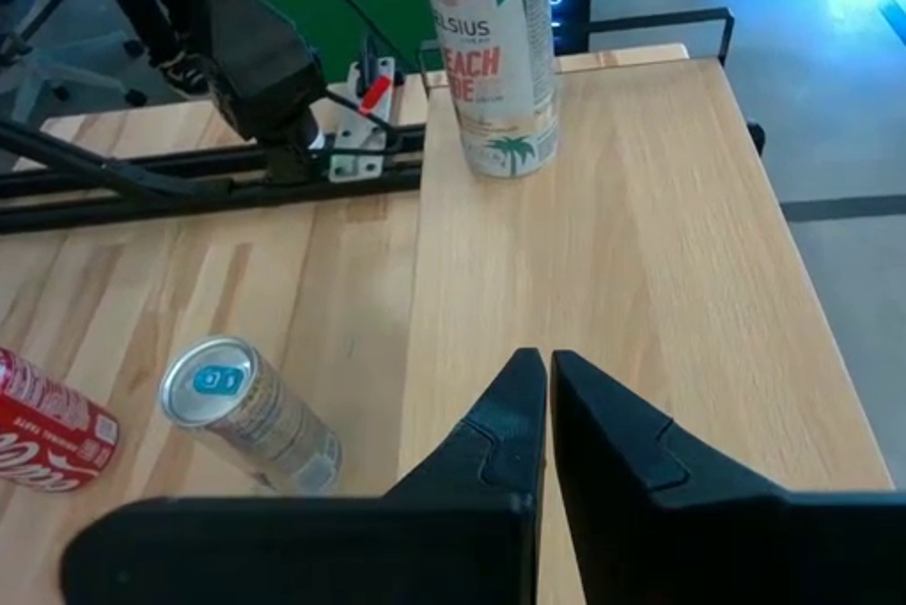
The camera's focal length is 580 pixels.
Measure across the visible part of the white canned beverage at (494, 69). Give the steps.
Real size ≈ 5.3 cm
Edge pixels: (447, 73), (551, 66)
Size in pixels = sqrt((551 - 447)^2 + (73 - 66)^2) = 104 px
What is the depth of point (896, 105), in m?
1.724
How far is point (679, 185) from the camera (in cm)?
32.2
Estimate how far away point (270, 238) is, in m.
0.540
